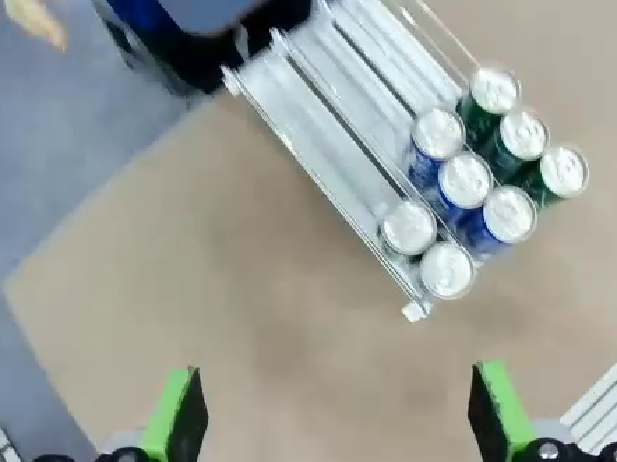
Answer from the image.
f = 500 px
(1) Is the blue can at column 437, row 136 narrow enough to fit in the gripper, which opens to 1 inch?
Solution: No.
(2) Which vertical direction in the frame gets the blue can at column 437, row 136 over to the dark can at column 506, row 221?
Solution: down
